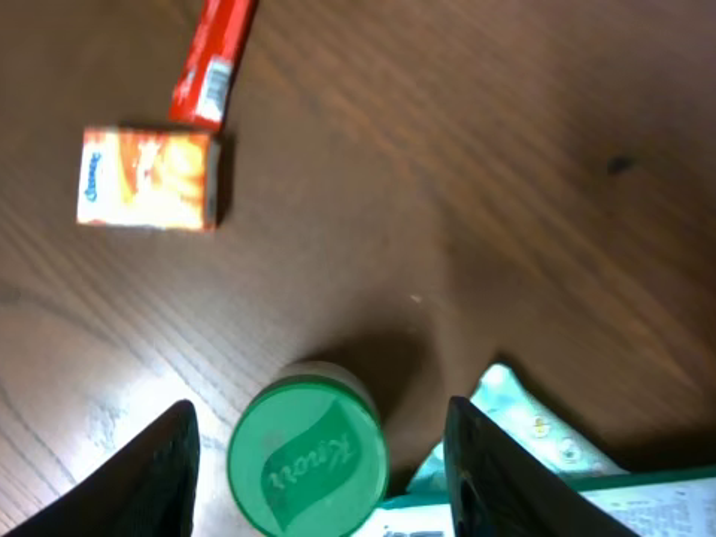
With respect to the gripper, is the small orange box at (149, 170) located on the left or on the right?
Options: right | left
Answer:
left
How far left/right must the TCP travel to sit in line with the red stick pack at (199, 99)?
Options: 0.071 meters to the left | 0.071 meters to the right
Answer:
0.071 meters to the left
What does the arm have to do, in the gripper's frame, to bring its fingertips to the green lid at (309, 464)?
Options: 0.003 meters to the left, 0.081 meters up, 0.071 meters forward | 0.003 meters to the left, 0.081 meters down, 0.071 meters forward
Answer:
0.003 meters to the left, 0.081 meters down, 0.071 meters forward
please estimate depth for the small orange box at (149, 170)
Options: 0.262 meters | 0.504 meters
Answer:
0.262 meters
how far forward must the claw go to be level with the red stick pack at (199, 99)
Options: 0.365 meters | 0.231 meters | 0.146 meters | 0.093 meters
Answer:
0.231 meters
